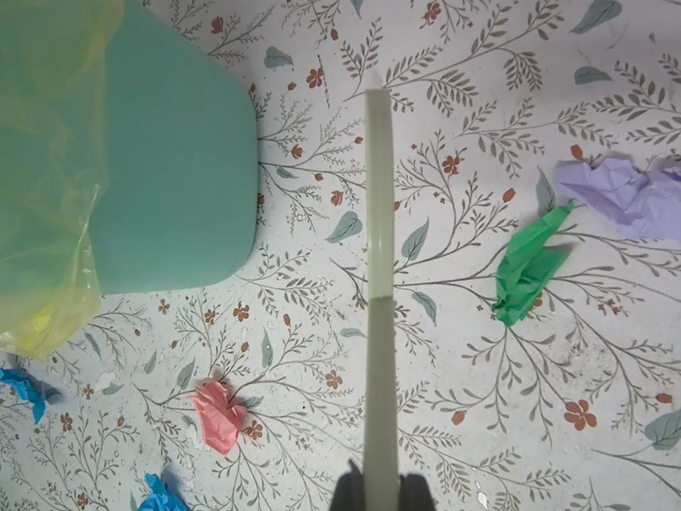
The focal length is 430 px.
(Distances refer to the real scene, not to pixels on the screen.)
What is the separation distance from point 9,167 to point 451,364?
10.47 inches

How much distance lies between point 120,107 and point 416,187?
195 millimetres

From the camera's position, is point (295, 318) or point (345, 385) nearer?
point (345, 385)

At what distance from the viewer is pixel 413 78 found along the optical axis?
32.9 cm

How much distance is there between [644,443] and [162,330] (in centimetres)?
40.7

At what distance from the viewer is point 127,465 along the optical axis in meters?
0.45

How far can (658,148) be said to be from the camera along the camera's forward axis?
24.9cm

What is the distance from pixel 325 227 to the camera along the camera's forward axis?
35.7cm

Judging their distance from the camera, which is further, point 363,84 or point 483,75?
point 363,84

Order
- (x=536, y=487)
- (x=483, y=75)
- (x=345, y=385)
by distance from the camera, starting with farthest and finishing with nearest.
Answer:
(x=345, y=385) > (x=483, y=75) > (x=536, y=487)

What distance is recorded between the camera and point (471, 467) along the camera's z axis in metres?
0.29

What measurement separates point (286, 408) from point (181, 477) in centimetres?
13.3

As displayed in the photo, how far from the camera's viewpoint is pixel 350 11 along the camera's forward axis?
0.36 meters

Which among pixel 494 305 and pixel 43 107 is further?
pixel 494 305

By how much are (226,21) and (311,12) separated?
95mm

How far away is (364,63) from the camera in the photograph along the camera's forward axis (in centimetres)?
35.0

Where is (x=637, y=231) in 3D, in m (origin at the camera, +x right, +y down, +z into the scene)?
(0.182, -0.013, 0.243)

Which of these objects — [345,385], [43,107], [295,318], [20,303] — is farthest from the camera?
[295,318]

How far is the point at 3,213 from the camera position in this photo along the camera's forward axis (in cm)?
19.9

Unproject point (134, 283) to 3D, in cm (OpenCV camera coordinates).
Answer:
(-13.6, 1.8, 30.3)

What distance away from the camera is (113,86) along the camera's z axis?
24.4 centimetres

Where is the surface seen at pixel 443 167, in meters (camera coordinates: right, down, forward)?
(0.078, -0.062, 0.314)

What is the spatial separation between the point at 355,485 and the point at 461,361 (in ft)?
0.76
